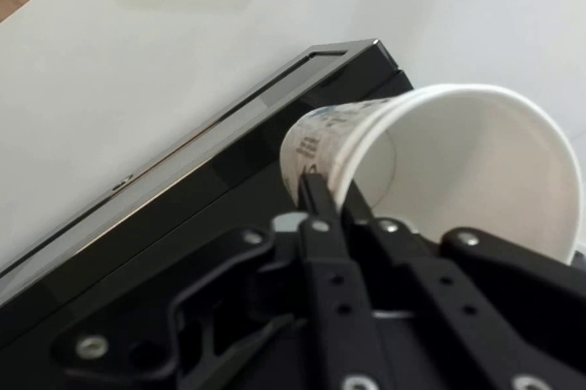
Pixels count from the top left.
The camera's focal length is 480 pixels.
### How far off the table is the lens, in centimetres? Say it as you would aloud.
sixty-six centimetres

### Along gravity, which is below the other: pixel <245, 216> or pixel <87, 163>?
pixel <87, 163>

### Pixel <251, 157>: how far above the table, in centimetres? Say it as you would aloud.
thirty centimetres

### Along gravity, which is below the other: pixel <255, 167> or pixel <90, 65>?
pixel <90, 65>

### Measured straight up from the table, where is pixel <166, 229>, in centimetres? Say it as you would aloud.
thirty centimetres

